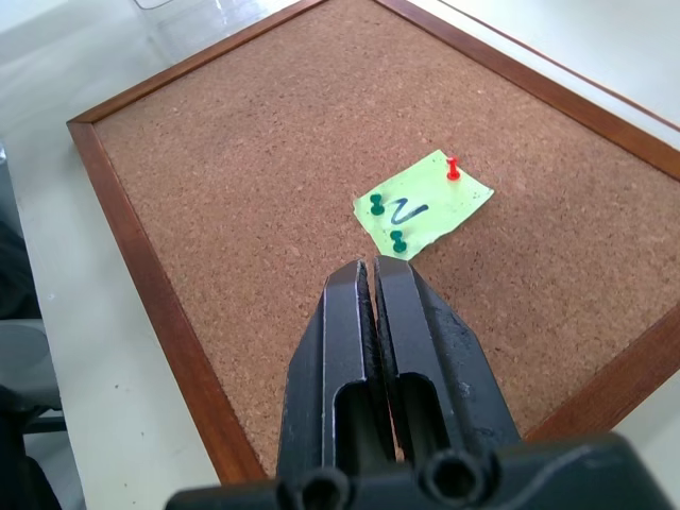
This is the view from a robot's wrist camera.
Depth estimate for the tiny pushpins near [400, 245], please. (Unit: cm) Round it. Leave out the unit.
23
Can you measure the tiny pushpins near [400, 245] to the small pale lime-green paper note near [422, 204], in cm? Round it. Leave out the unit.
3
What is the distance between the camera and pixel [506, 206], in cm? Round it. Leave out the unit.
24
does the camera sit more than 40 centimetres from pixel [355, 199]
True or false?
False
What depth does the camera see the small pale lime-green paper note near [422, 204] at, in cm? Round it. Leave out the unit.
24
